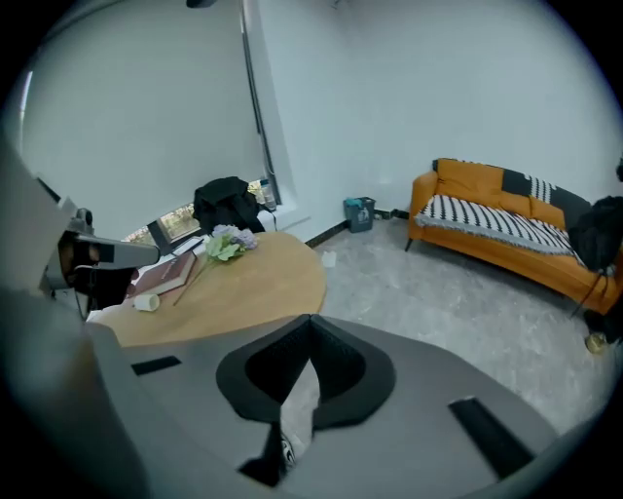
[request] Pixel x=378, y=194 closer than 0.8 m to the lens? Return a boolean.
[reply] false
[request] Could you tell me how far apart pixel x=336, y=225 and pixel x=340, y=311 really are? A rough figure will do. Reply in plain English.
[reply] 0.85 m or so.
[request] Camera-to-pixel x=336, y=225 range? A rough figure will do. Reply in plain English.
[reply] The camera is 1.37 m from pixel x=336, y=225.
[request] Seen from the camera, which is farther off, pixel x=429, y=288 or pixel x=276, y=235? Reply in plain English.
[reply] Pixel x=429, y=288 is further.
[request] Of pixel x=301, y=184 and pixel x=340, y=311, which sits deeper in the scene? Reply in plain English.
[reply] The more distant is pixel x=301, y=184.
[request] What's the camera depth reading for pixel x=310, y=113? A rough figure will do. Reply in plain English.
[reply] Depth: 0.82 m.
[request] Next, the distance between pixel x=301, y=184 and pixel x=310, y=113. A rough figure will do. Reply in plain English.
[reply] They're about 0.53 m apart.
